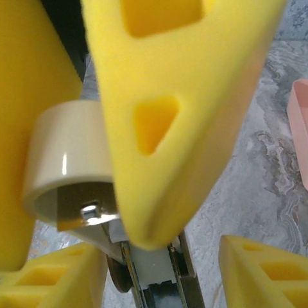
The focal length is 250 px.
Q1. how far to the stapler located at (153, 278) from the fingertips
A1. approximately 11 millimeters

